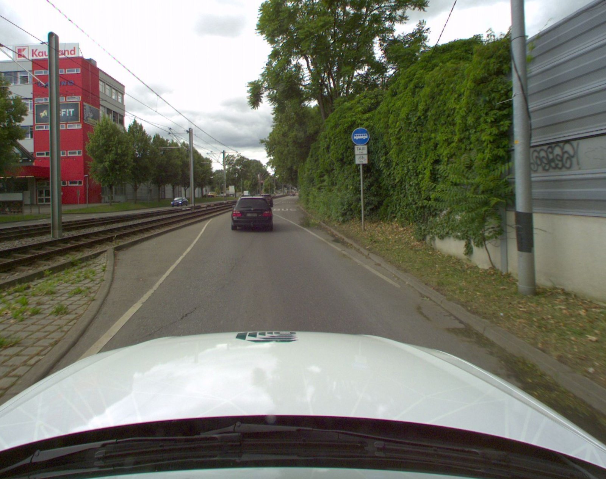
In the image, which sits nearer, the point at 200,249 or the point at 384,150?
the point at 200,249

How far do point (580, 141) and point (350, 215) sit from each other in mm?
11054

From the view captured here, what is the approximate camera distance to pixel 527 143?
520cm

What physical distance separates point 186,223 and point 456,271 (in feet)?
43.0

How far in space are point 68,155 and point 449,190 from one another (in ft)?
195

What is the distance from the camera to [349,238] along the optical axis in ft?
38.8

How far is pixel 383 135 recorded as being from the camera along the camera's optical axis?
11154 millimetres

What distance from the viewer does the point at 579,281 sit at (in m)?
5.12

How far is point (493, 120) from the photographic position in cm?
610

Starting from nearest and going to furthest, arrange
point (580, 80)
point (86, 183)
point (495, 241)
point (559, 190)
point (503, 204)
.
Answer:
point (580, 80), point (559, 190), point (503, 204), point (495, 241), point (86, 183)

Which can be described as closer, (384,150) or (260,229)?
(384,150)

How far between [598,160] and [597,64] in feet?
3.62

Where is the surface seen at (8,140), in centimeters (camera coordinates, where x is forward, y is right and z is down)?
(2661, -2403, -786)

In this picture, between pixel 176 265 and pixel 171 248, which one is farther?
pixel 171 248

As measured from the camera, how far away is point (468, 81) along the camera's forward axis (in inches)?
240

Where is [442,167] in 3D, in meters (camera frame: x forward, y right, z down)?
(7.83, 2.82, -1.50)

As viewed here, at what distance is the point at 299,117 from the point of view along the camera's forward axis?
34.3m

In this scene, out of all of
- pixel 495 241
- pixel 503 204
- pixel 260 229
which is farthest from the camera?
pixel 260 229

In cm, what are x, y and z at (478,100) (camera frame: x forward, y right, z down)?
(613, 282, -226)

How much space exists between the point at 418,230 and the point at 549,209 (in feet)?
13.7

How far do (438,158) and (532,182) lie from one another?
2334 millimetres

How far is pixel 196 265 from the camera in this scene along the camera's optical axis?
307 inches

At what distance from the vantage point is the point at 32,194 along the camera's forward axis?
51.0 meters
